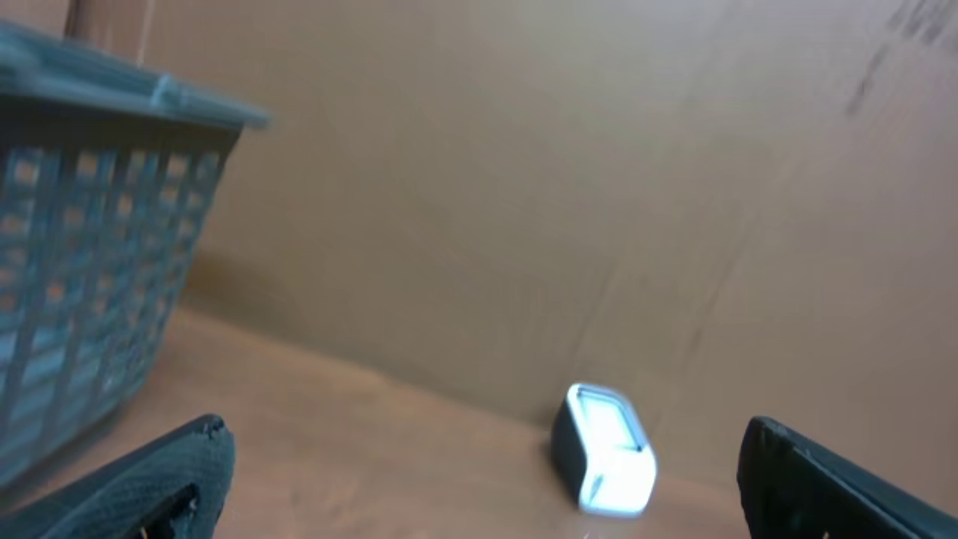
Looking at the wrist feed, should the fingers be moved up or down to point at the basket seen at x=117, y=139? up
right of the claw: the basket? no
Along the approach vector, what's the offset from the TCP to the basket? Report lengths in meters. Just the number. 0.165
